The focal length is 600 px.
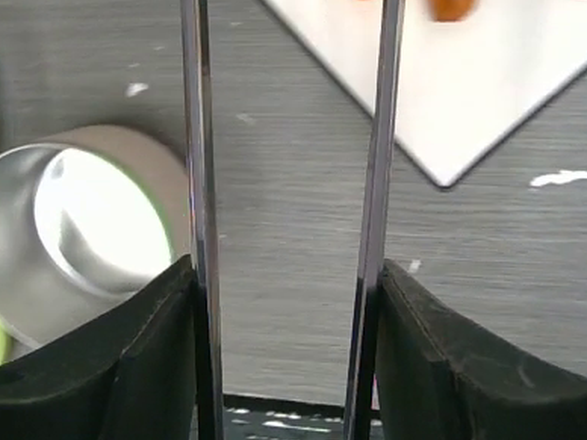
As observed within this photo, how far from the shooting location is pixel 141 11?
31.6 cm

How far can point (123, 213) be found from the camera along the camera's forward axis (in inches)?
13.71

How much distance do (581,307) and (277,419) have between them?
0.636 ft

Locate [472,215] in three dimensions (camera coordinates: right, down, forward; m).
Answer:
(0.097, -0.003, 0.321)

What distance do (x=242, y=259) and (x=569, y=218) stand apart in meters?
0.181

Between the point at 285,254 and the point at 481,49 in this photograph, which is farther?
the point at 285,254

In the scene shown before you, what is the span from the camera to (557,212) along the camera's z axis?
312 mm

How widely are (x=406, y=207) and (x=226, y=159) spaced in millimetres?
104

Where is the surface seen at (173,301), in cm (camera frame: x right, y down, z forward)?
(-2.2, 1.5, 11.2)

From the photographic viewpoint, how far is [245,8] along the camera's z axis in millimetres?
307

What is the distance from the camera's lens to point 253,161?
33.2 centimetres

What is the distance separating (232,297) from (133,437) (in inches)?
10.84

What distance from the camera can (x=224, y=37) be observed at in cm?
31.3

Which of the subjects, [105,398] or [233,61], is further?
[233,61]

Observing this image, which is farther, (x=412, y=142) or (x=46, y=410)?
(x=412, y=142)

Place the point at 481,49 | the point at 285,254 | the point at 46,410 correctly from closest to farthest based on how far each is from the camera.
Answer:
the point at 46,410 < the point at 481,49 < the point at 285,254

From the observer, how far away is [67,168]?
0.345m

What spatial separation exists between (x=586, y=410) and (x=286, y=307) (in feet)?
1.034

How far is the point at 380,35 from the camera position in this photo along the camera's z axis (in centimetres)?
28.6

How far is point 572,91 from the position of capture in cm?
29.3

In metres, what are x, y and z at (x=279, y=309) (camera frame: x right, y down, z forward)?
(-0.009, 0.053, 0.357)

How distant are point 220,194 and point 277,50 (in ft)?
0.286

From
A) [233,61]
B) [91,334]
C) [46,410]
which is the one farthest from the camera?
[233,61]
